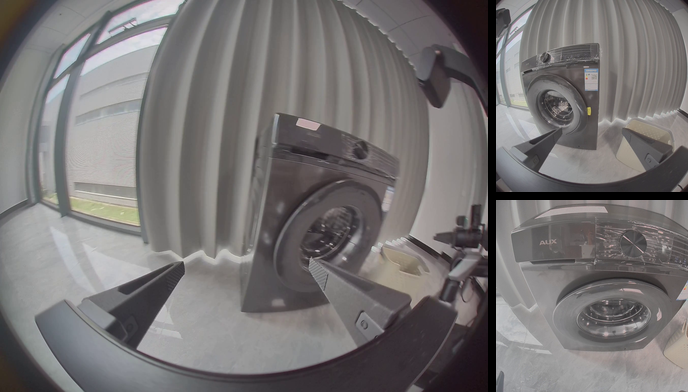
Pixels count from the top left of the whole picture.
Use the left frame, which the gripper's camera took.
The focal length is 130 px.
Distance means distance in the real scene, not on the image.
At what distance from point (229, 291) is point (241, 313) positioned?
143 mm

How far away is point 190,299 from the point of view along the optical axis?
558mm

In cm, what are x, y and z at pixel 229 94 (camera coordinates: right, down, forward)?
(-7.2, -53.9, 59.5)

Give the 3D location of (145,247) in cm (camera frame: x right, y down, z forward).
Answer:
(-76.6, 40.7, 85.3)

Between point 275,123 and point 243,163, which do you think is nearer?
point 275,123

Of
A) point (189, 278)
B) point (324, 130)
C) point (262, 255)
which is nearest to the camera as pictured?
point (324, 130)

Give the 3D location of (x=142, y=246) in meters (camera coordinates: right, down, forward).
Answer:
(-0.801, 0.406, 0.853)

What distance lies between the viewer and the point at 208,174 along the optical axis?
72.3cm

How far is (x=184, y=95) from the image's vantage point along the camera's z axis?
565 mm

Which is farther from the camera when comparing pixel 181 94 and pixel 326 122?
pixel 326 122

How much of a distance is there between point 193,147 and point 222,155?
173mm

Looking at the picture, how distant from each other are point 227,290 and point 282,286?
35.9 cm

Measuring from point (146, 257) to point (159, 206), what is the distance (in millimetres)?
407

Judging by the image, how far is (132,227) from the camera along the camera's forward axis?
0.983 meters

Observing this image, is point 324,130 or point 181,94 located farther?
point 181,94

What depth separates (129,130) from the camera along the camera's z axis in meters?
0.790

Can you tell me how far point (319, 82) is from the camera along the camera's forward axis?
62.3 centimetres

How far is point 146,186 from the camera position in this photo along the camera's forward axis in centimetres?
68.5

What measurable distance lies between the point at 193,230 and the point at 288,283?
0.638 metres

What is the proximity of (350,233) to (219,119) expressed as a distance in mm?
835

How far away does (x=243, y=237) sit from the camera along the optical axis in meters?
0.835

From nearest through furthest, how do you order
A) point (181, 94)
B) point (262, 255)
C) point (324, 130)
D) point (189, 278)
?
1. point (324, 130)
2. point (262, 255)
3. point (181, 94)
4. point (189, 278)

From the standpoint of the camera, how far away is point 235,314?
519mm
